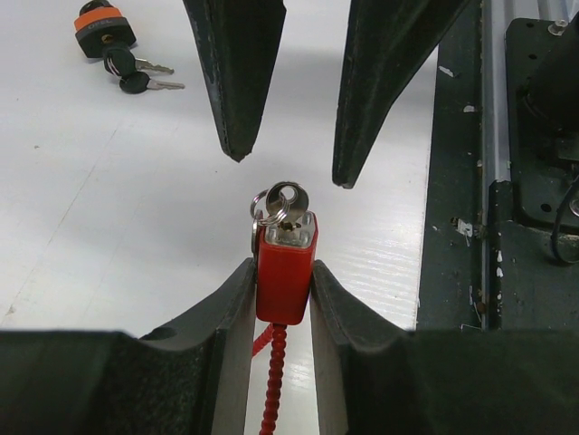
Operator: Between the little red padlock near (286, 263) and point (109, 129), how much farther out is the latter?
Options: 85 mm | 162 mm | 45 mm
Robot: 162 mm
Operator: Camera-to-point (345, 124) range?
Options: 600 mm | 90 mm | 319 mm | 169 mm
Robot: 90 mm
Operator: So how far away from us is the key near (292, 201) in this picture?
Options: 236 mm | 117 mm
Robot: 117 mm
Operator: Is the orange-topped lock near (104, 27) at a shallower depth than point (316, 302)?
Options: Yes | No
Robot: No
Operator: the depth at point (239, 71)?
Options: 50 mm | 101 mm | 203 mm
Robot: 101 mm
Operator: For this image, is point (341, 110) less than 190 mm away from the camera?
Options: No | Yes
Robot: Yes
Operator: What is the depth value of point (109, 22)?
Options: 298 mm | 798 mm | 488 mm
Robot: 298 mm
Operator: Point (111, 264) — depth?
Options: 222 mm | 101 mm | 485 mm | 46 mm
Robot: 222 mm
